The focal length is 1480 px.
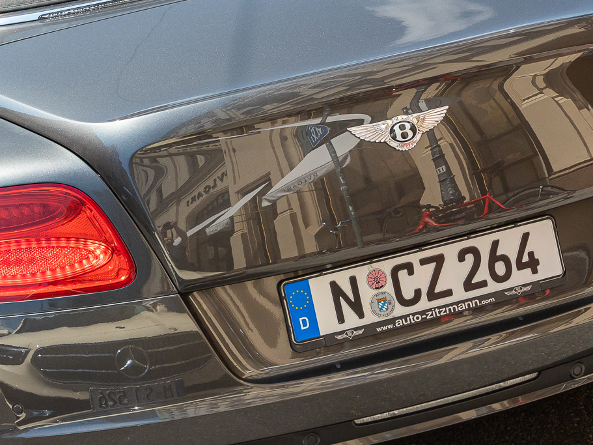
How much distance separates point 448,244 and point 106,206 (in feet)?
1.91

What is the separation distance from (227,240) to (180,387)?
0.26m

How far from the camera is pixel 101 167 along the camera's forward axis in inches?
94.7

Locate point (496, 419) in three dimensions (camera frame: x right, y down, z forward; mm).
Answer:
(438, 434, 3331)

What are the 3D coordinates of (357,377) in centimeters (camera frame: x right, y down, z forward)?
(10, 26, 253)

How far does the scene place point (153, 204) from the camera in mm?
2411

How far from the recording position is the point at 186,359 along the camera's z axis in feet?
8.07

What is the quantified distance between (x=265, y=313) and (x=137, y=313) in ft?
0.71

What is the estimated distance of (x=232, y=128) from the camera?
2399 millimetres

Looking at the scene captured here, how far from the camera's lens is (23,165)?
7.93 ft

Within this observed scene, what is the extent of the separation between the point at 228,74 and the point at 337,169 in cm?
24

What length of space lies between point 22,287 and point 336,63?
64 centimetres

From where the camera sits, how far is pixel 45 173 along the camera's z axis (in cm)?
241

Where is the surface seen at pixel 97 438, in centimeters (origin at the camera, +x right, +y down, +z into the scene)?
(-34, 37, 249)

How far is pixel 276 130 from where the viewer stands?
7.91 ft

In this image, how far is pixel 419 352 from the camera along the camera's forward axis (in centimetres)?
255

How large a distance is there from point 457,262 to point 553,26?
438mm

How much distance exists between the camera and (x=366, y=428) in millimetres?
2595
